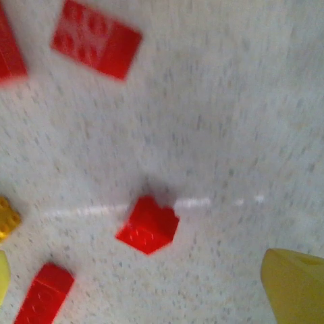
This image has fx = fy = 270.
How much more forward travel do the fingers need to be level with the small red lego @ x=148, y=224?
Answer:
68 mm.
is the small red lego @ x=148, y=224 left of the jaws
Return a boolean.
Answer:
False
